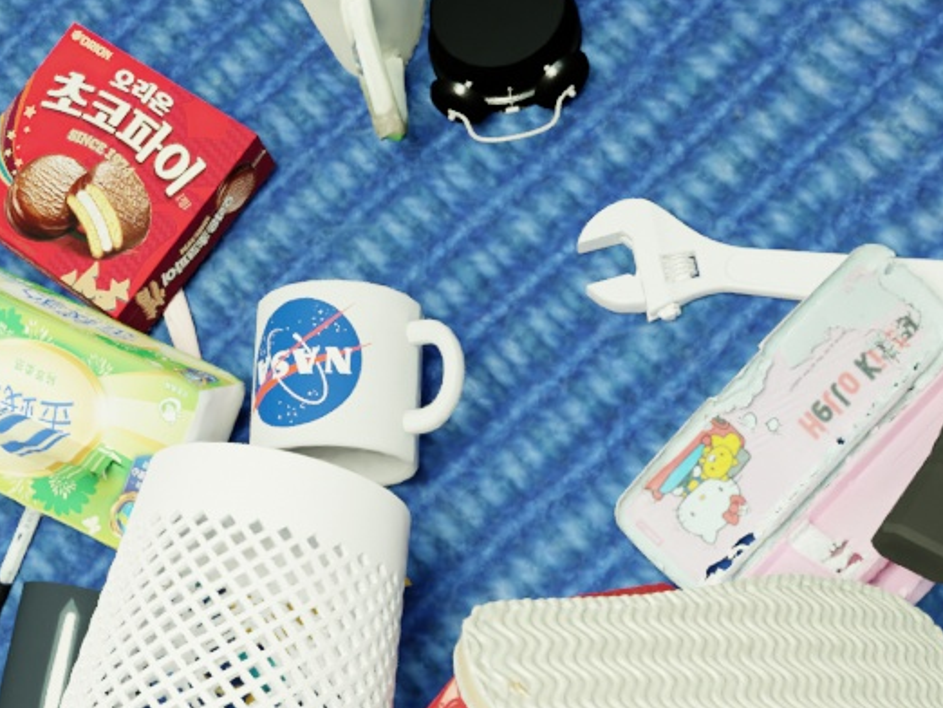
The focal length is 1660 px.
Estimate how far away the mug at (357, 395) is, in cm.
89.8
